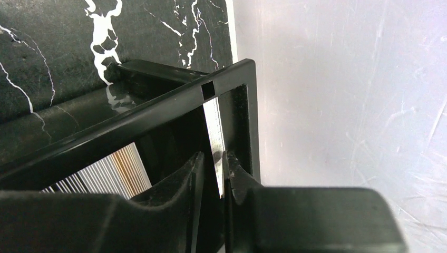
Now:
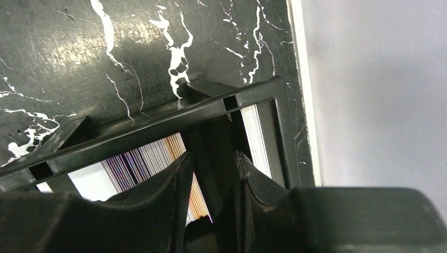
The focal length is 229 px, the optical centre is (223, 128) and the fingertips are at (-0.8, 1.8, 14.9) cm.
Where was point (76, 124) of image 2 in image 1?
out of view
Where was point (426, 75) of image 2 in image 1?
[341, 63]
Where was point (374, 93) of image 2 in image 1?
[297, 77]
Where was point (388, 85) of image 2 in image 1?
[310, 70]
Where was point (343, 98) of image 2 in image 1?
[267, 81]
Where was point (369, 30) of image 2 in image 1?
[295, 18]
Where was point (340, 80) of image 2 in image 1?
[266, 64]
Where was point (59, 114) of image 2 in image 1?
out of view
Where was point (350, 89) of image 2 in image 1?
[275, 73]
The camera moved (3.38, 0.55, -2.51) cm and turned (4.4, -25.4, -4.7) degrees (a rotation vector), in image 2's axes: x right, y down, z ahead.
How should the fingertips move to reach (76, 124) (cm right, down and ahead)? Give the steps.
Same point in image 1: out of view, so can't triangulate
Estimated depth ≈ 14.9 cm
Right of the camera = (x - centre x) · depth / focal length = (76 - 223) · 14.9 / 229 = -9.6 cm
Down from the camera = (y - centre y) · depth / focal length = (124 - 128) · 14.9 / 229 = -0.3 cm
Offset = (right, down, depth) - fingertips = (-9.6, -0.3, 14.9) - (-0.8, 1.8, 14.9) = (-8.8, -2.1, 0.0) cm
Between the fingers? no
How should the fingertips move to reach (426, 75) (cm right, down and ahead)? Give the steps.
Same point in image 1: (341, 63)
Lens distortion: small
Without the rotation = (341, 63) rotated by (-4.4, 25.4, 4.7) degrees = (525, 76)
Shift in x = 525 - 426 = 99 px
Pixels from centre = 525 - 223 = 302 px
Depth = (focal length · move right - pixels from centre · move ahead) / shift = (229 · 3.38 - 302 · (-2.51)) / 99 = (774.02 - (-758.02)) / 99 = 1532.04 / 99 = 15.5 cm
Right of the camera ≈ 13.9 cm
Down from the camera ≈ -3.7 cm
Offset = (right, down, depth) - fingertips = (13.9, -3.7, 15.5) - (-0.8, 1.8, 14.9) = (14.7, -5.5, 0.6) cm
Between the fingers? no
